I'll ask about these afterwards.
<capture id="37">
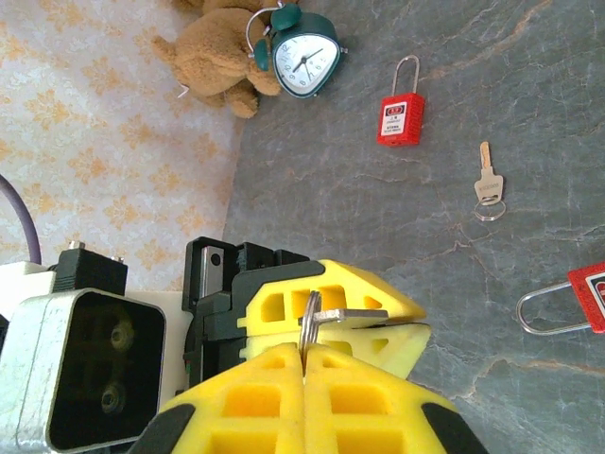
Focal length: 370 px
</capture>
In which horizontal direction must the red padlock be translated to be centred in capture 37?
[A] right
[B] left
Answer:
B
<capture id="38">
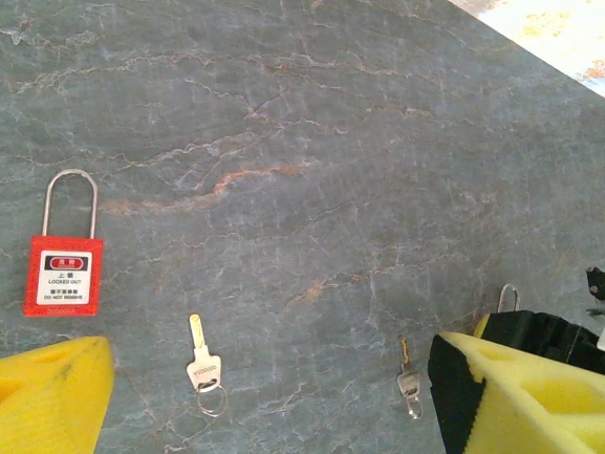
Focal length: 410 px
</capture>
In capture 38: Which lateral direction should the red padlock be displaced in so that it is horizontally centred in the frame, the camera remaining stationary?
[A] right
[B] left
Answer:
A
